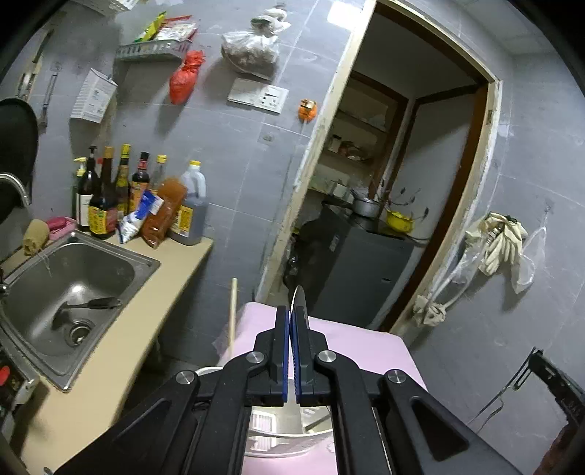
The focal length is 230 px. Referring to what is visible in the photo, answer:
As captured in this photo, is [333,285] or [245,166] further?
[333,285]

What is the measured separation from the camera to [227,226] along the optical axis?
74.1 cm

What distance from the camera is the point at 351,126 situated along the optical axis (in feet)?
5.874

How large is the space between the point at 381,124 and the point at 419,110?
410 mm

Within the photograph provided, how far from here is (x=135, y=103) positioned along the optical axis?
20.39 inches

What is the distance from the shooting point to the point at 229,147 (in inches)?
24.81

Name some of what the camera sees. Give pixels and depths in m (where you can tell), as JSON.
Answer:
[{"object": "caddy", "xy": [278, 439]}, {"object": "silver spoon", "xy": [300, 300], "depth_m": 0.131}, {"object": "steel sink", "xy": [66, 289]}, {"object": "chopstick", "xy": [231, 314]}]

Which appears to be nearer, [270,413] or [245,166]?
[270,413]

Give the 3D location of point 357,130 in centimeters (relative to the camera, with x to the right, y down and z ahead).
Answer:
(63.3, -115.9, 180.3)

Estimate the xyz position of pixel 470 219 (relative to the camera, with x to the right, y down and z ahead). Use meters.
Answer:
(0.804, -0.158, 0.751)

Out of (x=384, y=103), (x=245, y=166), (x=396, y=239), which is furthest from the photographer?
(x=384, y=103)

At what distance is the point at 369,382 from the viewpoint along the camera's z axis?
2.70 inches

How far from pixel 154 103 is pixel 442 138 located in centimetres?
164.9

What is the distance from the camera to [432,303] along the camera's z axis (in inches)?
32.36

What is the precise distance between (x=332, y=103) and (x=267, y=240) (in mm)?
517

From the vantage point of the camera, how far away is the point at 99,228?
1.565 feet

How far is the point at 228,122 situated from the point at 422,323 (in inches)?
42.80

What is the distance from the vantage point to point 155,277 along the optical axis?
471 millimetres
